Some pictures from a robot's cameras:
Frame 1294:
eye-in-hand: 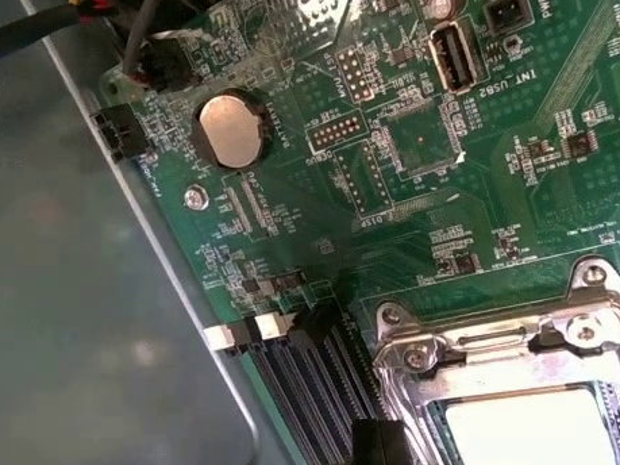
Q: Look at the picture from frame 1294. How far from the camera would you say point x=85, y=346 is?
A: That's 14.5 centimeters.
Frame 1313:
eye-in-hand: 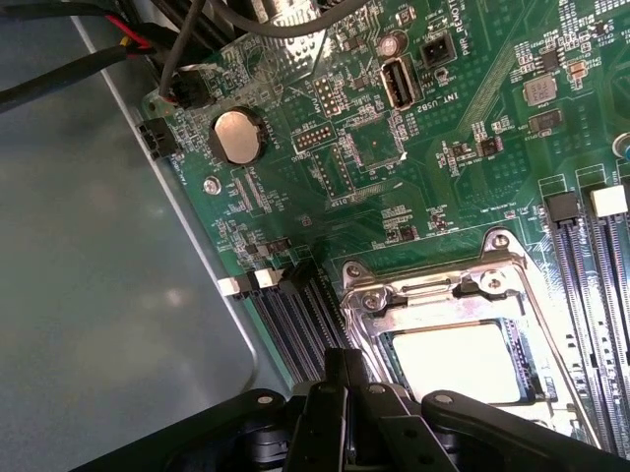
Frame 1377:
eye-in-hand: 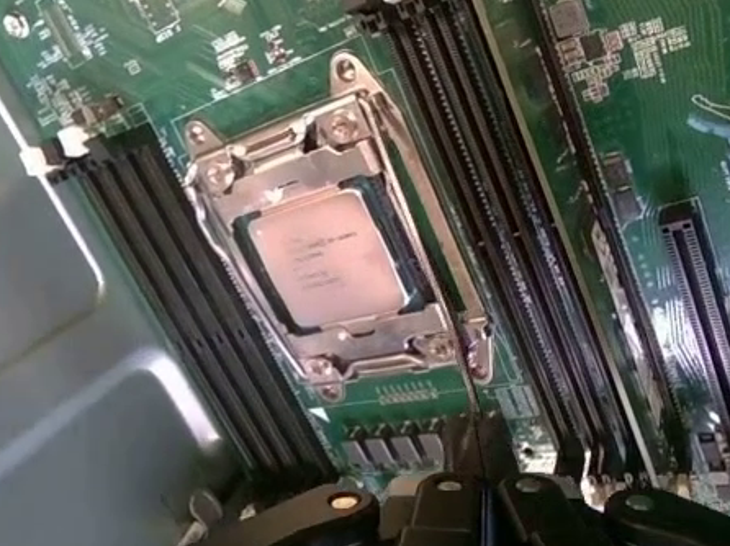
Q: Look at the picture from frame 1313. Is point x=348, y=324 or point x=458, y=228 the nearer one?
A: Should be point x=458, y=228.
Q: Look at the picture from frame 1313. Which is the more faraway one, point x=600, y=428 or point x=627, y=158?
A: Point x=600, y=428 lies farther out.
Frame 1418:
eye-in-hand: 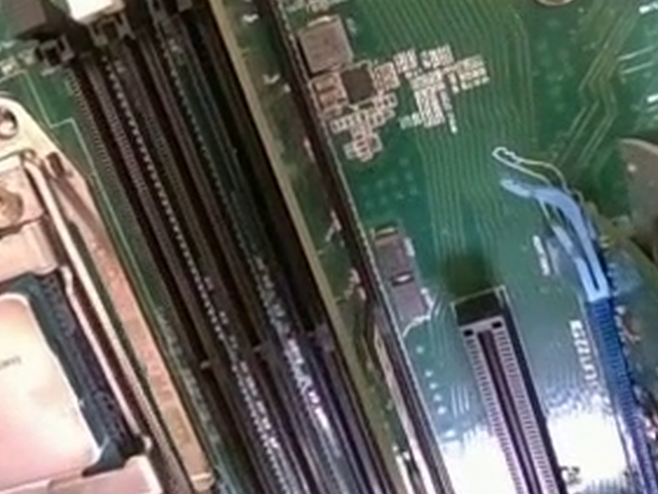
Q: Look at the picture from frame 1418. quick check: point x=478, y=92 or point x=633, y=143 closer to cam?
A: Point x=633, y=143.
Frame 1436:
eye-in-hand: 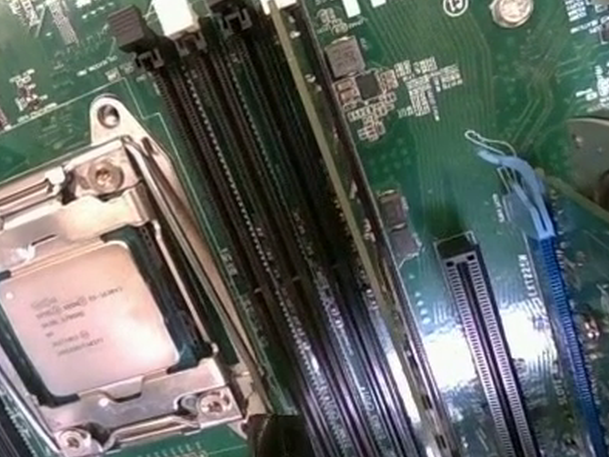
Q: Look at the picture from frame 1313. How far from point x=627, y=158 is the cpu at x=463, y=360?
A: Roughly 8.8 centimeters in a straight line.
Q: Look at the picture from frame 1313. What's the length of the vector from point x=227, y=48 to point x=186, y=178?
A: Looks like 5.9 centimeters.
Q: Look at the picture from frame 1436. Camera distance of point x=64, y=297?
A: It's about 15.4 centimeters away.
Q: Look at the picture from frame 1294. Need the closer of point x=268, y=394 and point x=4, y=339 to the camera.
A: That would be point x=4, y=339.
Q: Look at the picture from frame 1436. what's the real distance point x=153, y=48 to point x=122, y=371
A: It's about 8.7 centimeters.
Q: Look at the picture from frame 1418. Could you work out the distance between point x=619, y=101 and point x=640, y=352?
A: They're about 4.1 centimeters apart.
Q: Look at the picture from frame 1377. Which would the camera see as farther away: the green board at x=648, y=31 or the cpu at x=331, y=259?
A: The farther one is the cpu.
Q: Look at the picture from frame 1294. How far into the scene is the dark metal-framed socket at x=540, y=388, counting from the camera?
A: Maybe 13.9 centimeters.
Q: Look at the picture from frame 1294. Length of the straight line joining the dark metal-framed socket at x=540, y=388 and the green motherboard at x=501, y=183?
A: Straight line: 5.8 centimeters.
